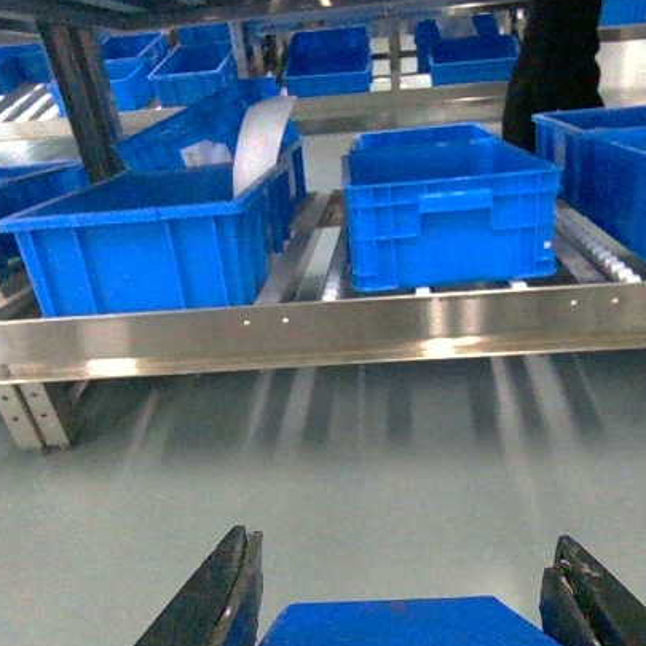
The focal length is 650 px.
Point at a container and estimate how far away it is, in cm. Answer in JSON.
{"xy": [441, 216], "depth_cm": 95.1}
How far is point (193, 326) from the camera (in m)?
0.960
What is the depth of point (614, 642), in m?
0.075
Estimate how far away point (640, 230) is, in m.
1.031
